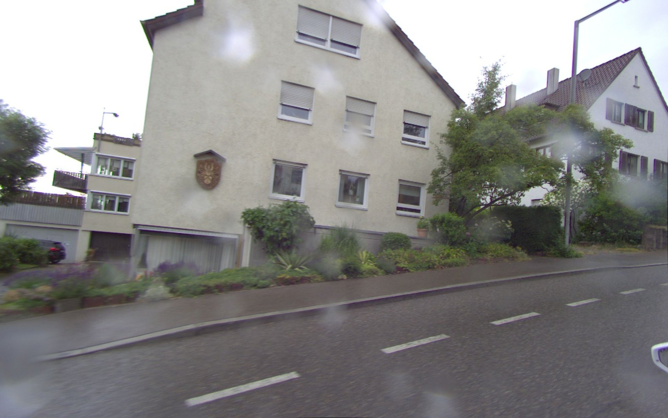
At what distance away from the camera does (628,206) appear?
14.9 metres

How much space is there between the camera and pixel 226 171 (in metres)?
11.1

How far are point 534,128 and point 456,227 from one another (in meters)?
3.86

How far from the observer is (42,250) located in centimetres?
1963

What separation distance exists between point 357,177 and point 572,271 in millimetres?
7198

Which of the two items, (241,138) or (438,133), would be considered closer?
(241,138)

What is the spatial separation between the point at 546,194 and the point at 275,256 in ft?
52.5

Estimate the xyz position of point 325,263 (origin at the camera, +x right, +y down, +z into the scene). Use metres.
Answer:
(-0.23, 1.03, 7.03)

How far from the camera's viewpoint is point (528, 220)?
1212 cm

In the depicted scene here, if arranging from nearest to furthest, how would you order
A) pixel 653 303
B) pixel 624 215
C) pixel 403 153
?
1. pixel 653 303
2. pixel 403 153
3. pixel 624 215

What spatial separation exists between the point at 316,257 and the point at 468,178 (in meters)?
6.02

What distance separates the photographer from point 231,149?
1111 centimetres

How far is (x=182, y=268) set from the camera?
21.7 feet

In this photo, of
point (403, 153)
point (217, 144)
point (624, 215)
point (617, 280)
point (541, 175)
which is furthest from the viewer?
point (624, 215)

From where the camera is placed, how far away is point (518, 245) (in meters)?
12.4

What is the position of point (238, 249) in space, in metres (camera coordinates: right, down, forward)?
(-3.19, 1.17, 11.14)

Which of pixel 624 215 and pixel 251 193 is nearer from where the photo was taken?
pixel 251 193

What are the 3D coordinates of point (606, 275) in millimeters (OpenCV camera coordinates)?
(6376, 1451, 8082)

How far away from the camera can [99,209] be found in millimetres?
25181

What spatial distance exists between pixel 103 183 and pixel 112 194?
0.95 m

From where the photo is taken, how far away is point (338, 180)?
41.4 feet

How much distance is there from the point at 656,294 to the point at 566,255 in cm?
500

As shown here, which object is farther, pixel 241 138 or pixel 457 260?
pixel 241 138
